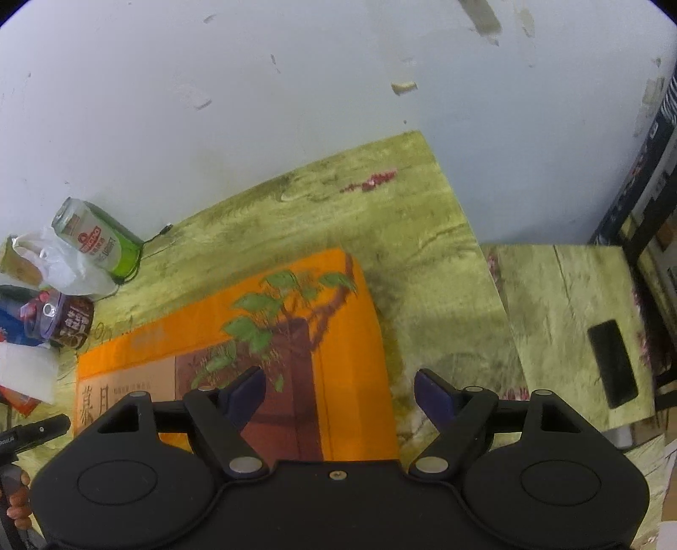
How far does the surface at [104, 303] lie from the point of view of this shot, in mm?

about 441 mm

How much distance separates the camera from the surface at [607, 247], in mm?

about 497 mm

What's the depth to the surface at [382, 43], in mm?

about 254 mm

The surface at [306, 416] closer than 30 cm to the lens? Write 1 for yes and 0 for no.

1

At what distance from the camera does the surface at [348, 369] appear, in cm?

about 17.6 cm

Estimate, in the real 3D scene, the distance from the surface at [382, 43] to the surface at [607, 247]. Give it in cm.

about 61.1 cm

